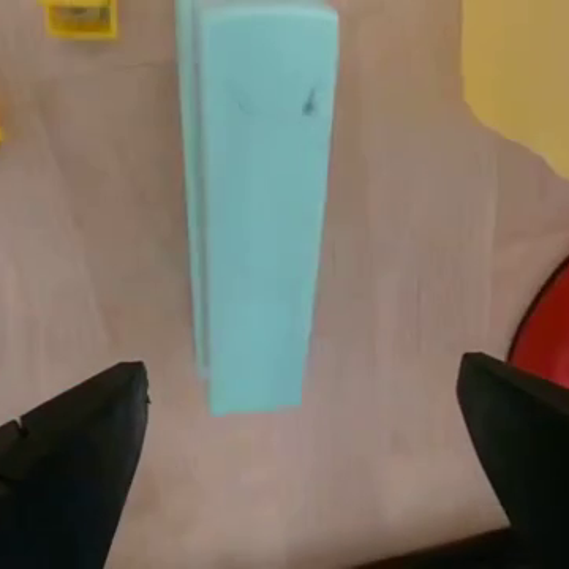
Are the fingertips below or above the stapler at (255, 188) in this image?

The fingertips appear below the stapler at (255, 188) in the image.

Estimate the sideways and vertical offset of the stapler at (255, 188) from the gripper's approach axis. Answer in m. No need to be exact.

Move the gripper 0.01 m left and 0.04 m up.

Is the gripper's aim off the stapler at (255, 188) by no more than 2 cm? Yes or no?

No

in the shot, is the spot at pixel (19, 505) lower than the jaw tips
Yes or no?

Yes.

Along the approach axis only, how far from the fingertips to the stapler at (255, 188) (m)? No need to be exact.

0.02 m more.

